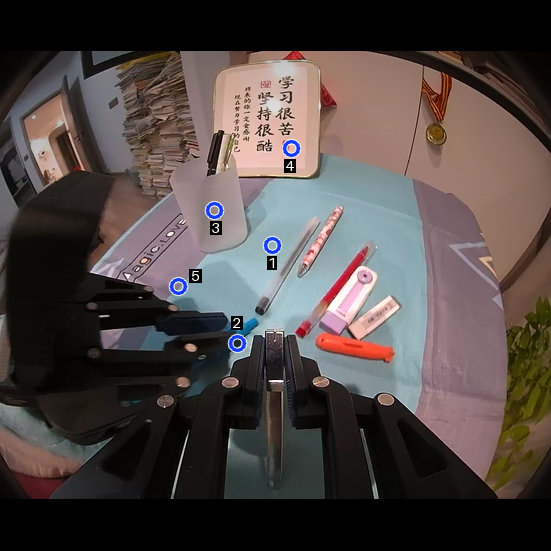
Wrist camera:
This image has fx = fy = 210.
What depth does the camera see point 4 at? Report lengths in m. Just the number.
0.302
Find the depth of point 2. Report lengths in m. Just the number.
0.164
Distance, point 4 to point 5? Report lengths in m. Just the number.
0.281
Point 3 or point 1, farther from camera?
point 1
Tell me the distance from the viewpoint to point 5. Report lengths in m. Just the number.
0.211
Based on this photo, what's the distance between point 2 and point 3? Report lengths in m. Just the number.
0.127
